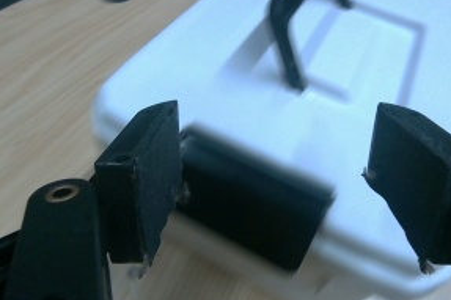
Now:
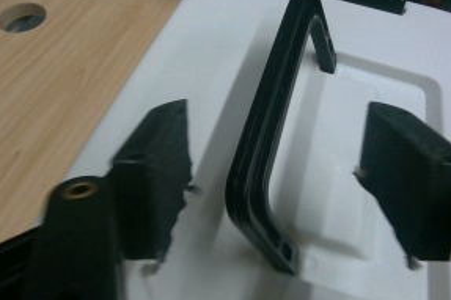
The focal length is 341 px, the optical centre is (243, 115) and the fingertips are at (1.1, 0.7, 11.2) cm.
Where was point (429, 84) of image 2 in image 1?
[414, 28]
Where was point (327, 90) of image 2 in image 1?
[338, 19]
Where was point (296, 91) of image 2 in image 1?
[315, 16]
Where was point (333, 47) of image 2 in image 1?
out of view
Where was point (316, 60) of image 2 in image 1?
[337, 1]
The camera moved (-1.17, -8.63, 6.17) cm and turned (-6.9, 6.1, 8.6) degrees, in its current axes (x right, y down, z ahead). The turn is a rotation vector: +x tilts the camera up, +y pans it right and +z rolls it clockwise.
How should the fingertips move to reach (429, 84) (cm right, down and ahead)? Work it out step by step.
Match in image 1: (414, 28)
Lens distortion: small
Without the rotation = (414, 28) rotated by (6.9, -6.1, -8.6) degrees = (359, -35)
Shift in y = -35 − 84 = -119 px
Pixels from centre = -35 − 115 = -150 px
Depth = (focal length × move down − pixels from centre × move ahead) ÷ shift = (341 × (-8.63) − (-150) × 6.17) ÷ (-119) = (-2942.83 − (-925.5)) ÷ (-119) = -2017.33 ÷ (-119) = 17.0 cm
Right of the camera = (x − centre x) × depth ÷ focal length = (429 − 243) × 17.0 ÷ 341 = 9.3 cm
Down from the camera = (y − centre y) × depth ÷ focal length = (84 − 115) × 17.0 ÷ 341 = -1.5 cm
From the fingertips = (right, down, depth) − fingertips = (9.3, -1.5, 17.0) − (1.1, 0.7, 11.2) = (8.2, -2.2, 5.8) cm
Between the fingers? no
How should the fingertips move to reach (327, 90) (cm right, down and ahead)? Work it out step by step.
Match in image 1: (338, 19)
Lens distortion: small
Without the rotation = (338, 19) rotated by (6.9, -6.1, -8.6) degrees = (285, -35)
Shift in y = -35 − 90 = -125 px
Pixels from centre = -35 − 115 = -150 px
Depth = (focal length × move down − pixels from centre × move ahead) ÷ shift = (341 × (-8.63) − (-150) × 6.17) ÷ (-125) = (-2942.83 − (-925.5)) ÷ (-125) = -2017.33 ÷ (-125) = 16.1 cm
Right of the camera = (x − centre x) × depth ÷ focal length = (327 − 243) × 16.1 ÷ 341 = 4.0 cm
Down from the camera = (y − centre y) × depth ÷ focal length = (90 − 115) × 16.1 ÷ 341 = -1.2 cm
From the fingertips = (right, down, depth) − fingertips = (4.0, -1.2, 16.1) − (1.1, 0.7, 11.2) = (2.9, -1.9, 4.9) cm
Between the fingers? no
